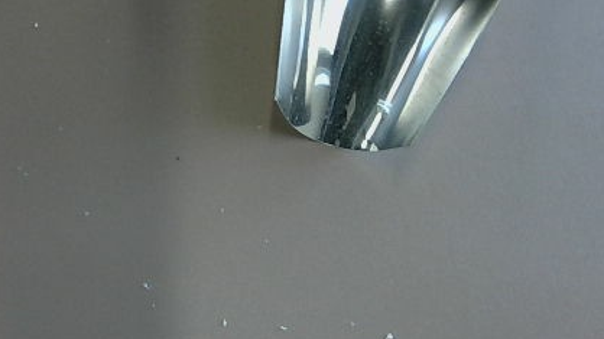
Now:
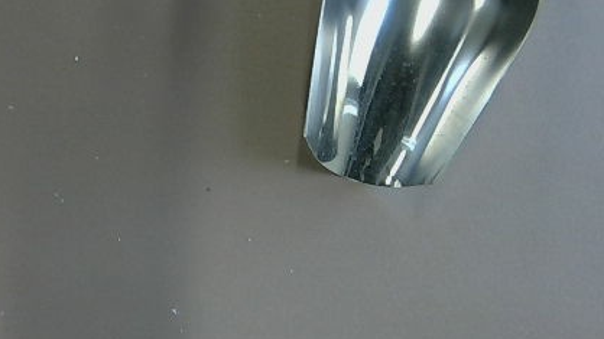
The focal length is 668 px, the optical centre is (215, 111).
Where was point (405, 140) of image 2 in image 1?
[380, 102]
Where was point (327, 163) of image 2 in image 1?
[301, 128]
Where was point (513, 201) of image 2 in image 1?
[496, 163]
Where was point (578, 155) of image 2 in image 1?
[563, 113]
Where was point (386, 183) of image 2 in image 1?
[362, 148]
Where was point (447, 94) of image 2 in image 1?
[424, 52]
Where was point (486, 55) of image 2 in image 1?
[464, 9]
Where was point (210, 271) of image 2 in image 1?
[182, 244]
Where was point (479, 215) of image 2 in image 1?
[460, 178]
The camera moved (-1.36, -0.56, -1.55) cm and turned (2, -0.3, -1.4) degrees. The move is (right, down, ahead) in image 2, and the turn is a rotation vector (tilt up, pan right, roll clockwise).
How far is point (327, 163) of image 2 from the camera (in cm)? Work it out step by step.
Same point in image 1: (301, 128)
Lens distortion: small
With the camera's turn undone = (301, 128) rotated by (-2, 0.3, 1.4) degrees = (304, 154)
Parallax in x = 304 − 327 = -23 px
Pixels from centre = 304 − 215 = 89 px
Depth = (focal length × move right − pixels from centre × move ahead) / parallax = (668 × (-1.36) − 89 × (-1.55)) / (-23) = (-908.48 − (-137.95)) / (-23) = -770.53 / (-23) = 33.5 cm
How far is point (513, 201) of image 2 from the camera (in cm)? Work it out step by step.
Same point in image 1: (496, 163)
Lens distortion: small
With the camera's turn undone = (496, 163) rotated by (-2, 0.3, 1.4) degrees = (499, 194)
Parallax in x = 499 − 513 = -14 px
Pixels from centre = 499 − 215 = 284 px
Depth = (focal length × move right − pixels from centre × move ahead) / parallax = (668 × (-1.36) − 284 × (-1.55)) / (-14) = (-908.48 − (-440.2)) / (-14) = -468.28 / (-14) = 33.4 cm
